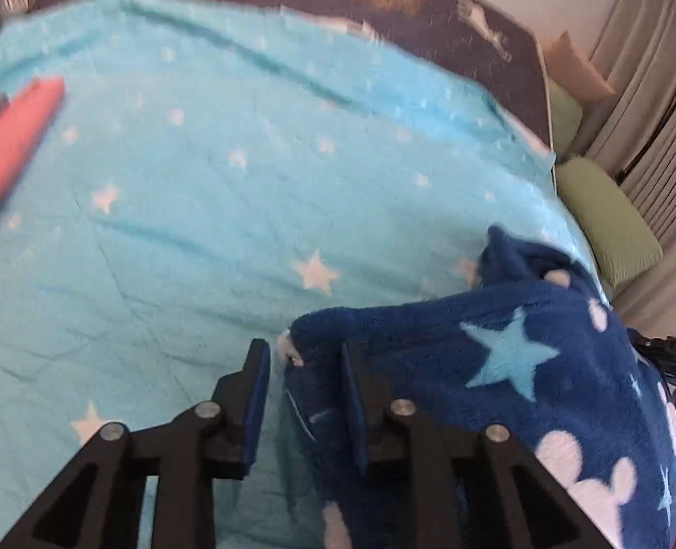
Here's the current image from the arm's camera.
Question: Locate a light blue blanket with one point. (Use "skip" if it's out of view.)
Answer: <215, 202>

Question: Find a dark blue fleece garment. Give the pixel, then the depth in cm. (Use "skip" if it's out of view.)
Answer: <499, 357>, 13.1 centimeters

